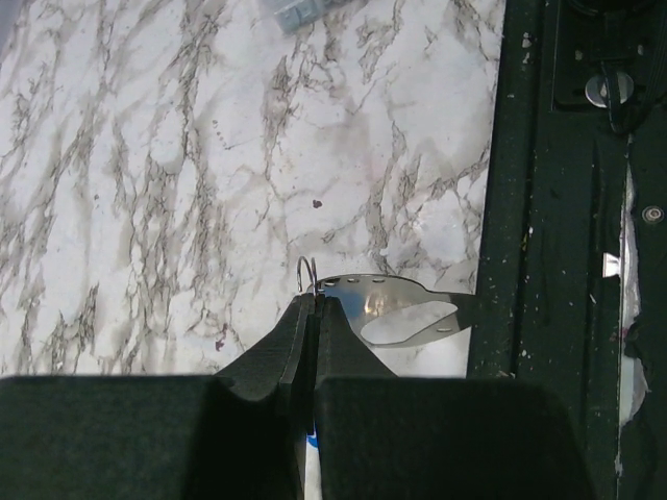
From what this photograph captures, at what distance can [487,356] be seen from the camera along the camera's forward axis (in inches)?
11.49

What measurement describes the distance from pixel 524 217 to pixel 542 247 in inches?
1.02

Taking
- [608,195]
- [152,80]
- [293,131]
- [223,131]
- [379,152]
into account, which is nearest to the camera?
[608,195]

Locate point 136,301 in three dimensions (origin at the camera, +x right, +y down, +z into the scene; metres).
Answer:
(-0.201, 0.046, 0.406)

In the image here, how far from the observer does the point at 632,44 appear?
0.294 metres

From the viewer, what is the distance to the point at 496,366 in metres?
0.289

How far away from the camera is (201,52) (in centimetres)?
45.8

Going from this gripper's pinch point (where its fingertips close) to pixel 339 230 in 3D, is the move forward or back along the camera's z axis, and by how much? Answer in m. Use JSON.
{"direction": "forward", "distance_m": 0.198}

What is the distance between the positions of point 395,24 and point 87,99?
394 mm

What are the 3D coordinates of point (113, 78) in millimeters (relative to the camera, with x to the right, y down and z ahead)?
(-278, -219, 502)

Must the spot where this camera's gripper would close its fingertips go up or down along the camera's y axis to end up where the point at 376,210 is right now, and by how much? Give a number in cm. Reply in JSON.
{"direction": "up", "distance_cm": 5.6}

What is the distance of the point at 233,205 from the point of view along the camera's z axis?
391 millimetres

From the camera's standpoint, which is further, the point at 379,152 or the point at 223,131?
the point at 223,131

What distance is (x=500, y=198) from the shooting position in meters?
0.310

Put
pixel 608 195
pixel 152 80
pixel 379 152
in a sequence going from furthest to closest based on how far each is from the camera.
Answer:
pixel 152 80 > pixel 379 152 > pixel 608 195

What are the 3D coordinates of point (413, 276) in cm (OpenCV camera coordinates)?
(5.9, 1.7, 31.7)

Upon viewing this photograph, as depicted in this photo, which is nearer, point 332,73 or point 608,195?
point 608,195

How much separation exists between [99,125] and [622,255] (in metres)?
0.550

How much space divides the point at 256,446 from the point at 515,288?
279 mm

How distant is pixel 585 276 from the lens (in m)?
0.278

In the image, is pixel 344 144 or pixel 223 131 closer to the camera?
pixel 344 144

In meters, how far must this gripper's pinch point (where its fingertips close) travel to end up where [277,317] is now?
0.207

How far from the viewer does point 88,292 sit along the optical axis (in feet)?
1.415

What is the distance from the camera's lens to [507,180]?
0.312m

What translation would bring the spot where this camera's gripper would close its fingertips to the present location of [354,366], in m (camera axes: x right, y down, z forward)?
(0.010, 0.004, -0.066)

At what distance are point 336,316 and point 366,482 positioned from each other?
90 millimetres

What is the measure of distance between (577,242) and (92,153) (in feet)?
1.686
